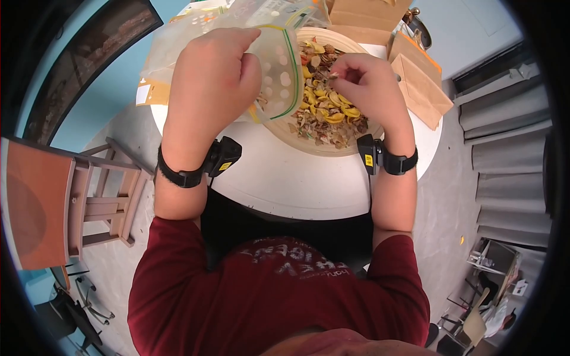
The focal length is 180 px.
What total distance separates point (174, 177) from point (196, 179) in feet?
0.090

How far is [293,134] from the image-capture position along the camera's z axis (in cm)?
30.4

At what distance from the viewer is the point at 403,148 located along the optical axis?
207 mm

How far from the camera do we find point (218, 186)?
0.333 meters

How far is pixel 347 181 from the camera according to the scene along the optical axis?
34.1cm

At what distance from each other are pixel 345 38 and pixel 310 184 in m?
0.339

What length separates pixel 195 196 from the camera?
0.914 ft

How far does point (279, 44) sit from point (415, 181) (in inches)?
11.95

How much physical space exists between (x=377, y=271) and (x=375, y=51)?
1.723ft

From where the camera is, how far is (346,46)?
0.315m

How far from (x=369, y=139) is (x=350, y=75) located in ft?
0.345

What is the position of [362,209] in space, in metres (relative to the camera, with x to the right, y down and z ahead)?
(0.172, 0.074, 0.341)

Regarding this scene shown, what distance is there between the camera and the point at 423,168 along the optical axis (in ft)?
1.163

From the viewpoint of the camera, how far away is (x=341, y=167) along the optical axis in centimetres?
34.3

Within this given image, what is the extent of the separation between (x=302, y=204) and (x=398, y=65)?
1.275 feet

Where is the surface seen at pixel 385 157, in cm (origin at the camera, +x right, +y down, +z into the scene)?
(16.5, -2.4, 24.6)

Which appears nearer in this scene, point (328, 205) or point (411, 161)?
point (411, 161)

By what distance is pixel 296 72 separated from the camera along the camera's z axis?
22.2 centimetres

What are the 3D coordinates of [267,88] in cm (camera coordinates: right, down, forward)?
(-1.8, -13.3, 26.2)

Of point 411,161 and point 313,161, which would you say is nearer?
point 411,161
